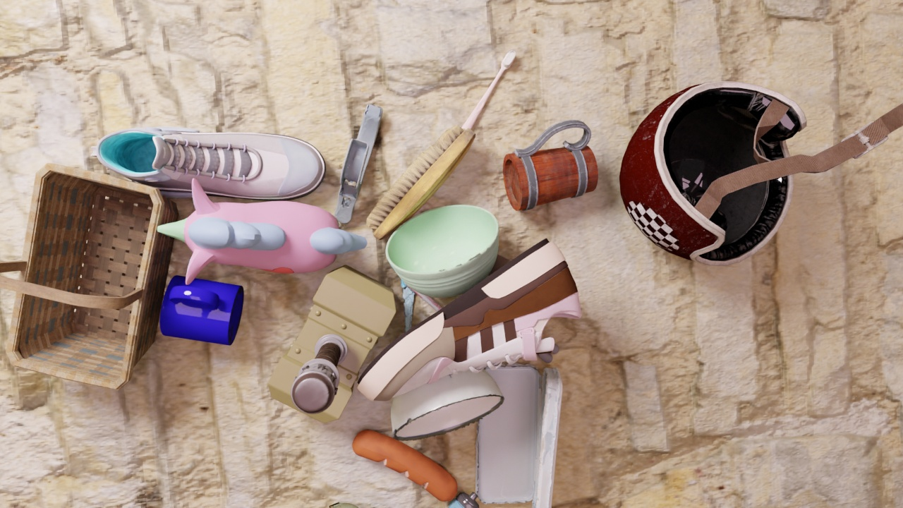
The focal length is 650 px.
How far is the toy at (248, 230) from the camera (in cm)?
80.1
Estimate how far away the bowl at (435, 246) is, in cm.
85.1
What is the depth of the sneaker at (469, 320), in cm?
78.3
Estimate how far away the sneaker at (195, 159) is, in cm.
79.7
